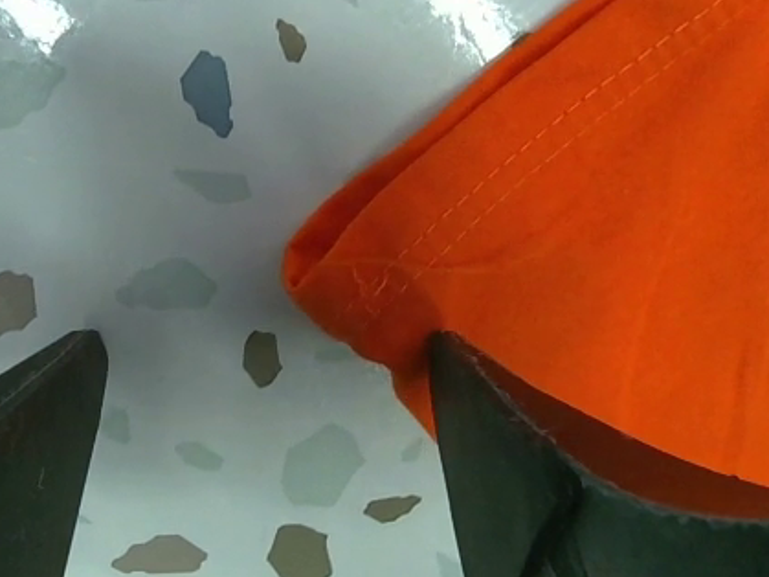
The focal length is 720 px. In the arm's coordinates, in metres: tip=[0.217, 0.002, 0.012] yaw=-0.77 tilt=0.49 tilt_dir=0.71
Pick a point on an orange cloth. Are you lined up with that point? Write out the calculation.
Orange cloth: at (635, 214)
Going straight down, the gripper lands at: (264, 336)
Error right in the image ≈ 0.076 m
Error up in the image ≈ 0.028 m
Image right, in the arm's axes = (cos(yaw), sin(yaw)) = (cos(-0.77), sin(-0.77)) = (0.718, -0.696)
Image up, in the arm's axes = (-sin(yaw), cos(yaw)) = (0.696, 0.718)
Move = error right * image right + error up * image up = 0.076 * (0.718, -0.696) + 0.028 * (0.696, 0.718) = (0.074, -0.033) m
New position = tip + move = (0.217, 0.002) + (0.074, -0.033) = (0.291, -0.031) m
Distance to move = sqrt(0.074^2 + (-0.033)^2) = 0.081 m
Lined up (within 0.02 m)? 0.081 >= 0.02, so no
